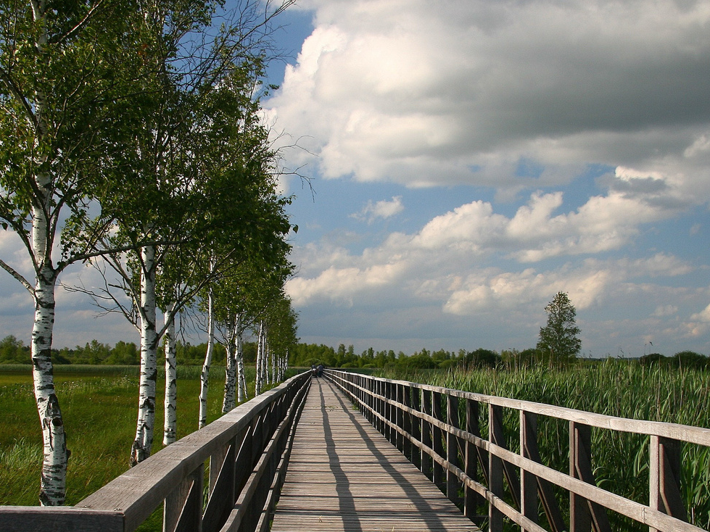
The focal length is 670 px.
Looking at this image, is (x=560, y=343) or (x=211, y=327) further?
(x=560, y=343)

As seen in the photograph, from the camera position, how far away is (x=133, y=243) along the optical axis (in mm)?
11510

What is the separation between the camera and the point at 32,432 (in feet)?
55.2

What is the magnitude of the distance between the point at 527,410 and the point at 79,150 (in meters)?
8.39

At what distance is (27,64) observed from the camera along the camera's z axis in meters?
9.67

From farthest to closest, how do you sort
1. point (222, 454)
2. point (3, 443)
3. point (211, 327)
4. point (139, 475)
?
point (211, 327), point (3, 443), point (222, 454), point (139, 475)

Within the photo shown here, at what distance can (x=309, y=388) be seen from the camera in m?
38.9

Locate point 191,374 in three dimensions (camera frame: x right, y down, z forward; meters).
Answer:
(-19.50, 13.16, 80.35)

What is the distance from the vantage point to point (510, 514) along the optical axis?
4747 millimetres

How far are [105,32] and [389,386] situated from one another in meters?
8.02

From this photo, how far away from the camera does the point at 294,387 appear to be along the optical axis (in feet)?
43.7

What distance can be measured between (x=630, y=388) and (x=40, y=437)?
13806mm

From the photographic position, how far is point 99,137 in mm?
10507

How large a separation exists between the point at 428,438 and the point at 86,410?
1669cm

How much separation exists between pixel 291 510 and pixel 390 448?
16.8 ft

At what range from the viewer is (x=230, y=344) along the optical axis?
2732cm

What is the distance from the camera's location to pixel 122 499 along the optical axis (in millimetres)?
1481

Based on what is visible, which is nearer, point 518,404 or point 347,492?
point 518,404

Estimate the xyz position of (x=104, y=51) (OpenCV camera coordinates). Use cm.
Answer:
(-392, -335, 1104)

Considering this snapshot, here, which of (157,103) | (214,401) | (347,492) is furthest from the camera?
(214,401)

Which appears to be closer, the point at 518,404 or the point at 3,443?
the point at 518,404

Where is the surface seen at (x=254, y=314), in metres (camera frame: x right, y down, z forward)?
(-4.27, 2.18, 28.97)

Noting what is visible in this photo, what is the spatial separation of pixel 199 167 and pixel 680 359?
31.0ft
